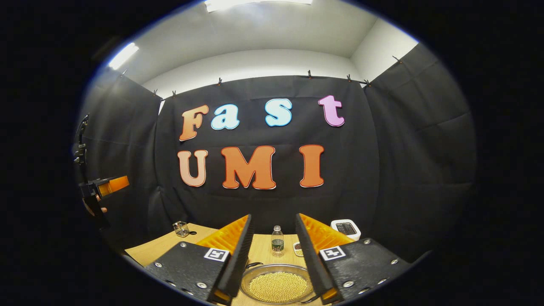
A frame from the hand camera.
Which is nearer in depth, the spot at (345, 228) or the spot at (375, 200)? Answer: the spot at (345, 228)
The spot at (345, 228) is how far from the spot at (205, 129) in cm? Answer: ~105.2 cm
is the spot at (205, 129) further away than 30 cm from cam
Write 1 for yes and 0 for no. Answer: 1
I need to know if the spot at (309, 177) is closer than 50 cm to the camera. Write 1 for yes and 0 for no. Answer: 0
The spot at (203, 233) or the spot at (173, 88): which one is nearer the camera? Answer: the spot at (203, 233)
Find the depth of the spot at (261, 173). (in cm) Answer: ~80.7 cm
